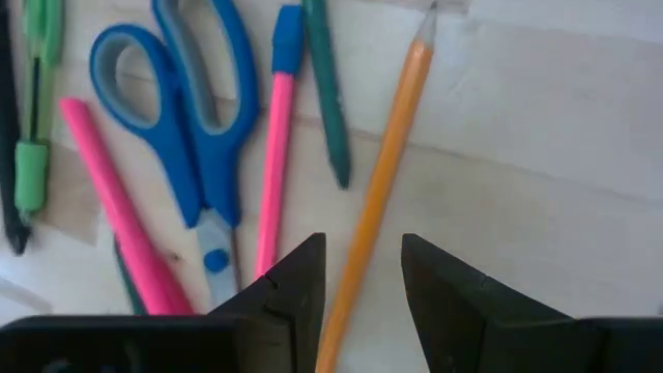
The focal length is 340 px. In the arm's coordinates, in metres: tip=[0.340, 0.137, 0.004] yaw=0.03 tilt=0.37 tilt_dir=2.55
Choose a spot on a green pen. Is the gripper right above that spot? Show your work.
Green pen: at (327, 93)
Where the gripper would land: (374, 232)
Offset right in the picture ≈ -0.017 m
Offset up in the picture ≈ 0.051 m
Picture right, in the arm's axes = (cos(yaw), sin(yaw)) = (cos(0.03), sin(0.03)) = (1.000, 0.030)
Picture up, in the arm's axes = (-sin(yaw), cos(yaw)) = (-0.030, 1.000)
Move = offset right × picture right + offset up × picture up = -0.017 × (1.000, 0.030) + 0.051 × (-0.030, 1.000) = (-0.019, 0.050) m
Goal = tip + move = (0.340, 0.137) + (-0.019, 0.050) = (0.321, 0.187) m
Distance to move = √((-0.019)² + 0.050²) = 0.053 m
Lined up (within 0.02 m)? 0.053 ≥ 0.02, so no
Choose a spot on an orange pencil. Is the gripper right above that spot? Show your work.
Orange pencil: at (386, 154)
Where the gripper would land: (374, 232)
Offset right in the picture ≈ 0.004 m
Offset up in the picture ≈ 0.029 m
Picture right, in the arm's axes = (cos(yaw), sin(yaw)) = (cos(0.03), sin(0.03)) = (1.000, 0.030)
Picture up, in the arm's axes = (-sin(yaw), cos(yaw)) = (-0.030, 1.000)
Move = offset right × picture right + offset up × picture up = 0.004 × (1.000, 0.030) + 0.029 × (-0.030, 1.000) = (0.003, 0.029) m
Goal = tip + move = (0.340, 0.137) + (0.003, 0.029) = (0.343, 0.166) m
Distance to move = √(0.003² + 0.029²) = 0.029 m
Lined up (within 0.02 m)? 0.029 ≥ 0.02, so no
